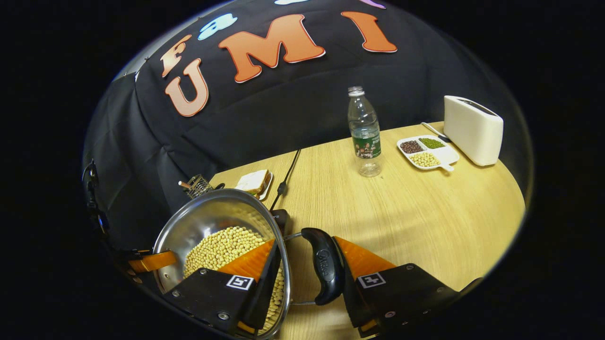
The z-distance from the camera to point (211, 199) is 22.0 centimetres.
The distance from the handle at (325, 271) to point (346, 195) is 27.2 centimetres.
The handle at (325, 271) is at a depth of 8.5 centimetres.
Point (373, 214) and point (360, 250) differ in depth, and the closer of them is point (360, 250).
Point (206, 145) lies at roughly 66.9 centimetres from the camera.
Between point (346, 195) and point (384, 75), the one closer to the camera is point (346, 195).
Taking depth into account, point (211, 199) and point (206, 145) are 61.3 centimetres apart.
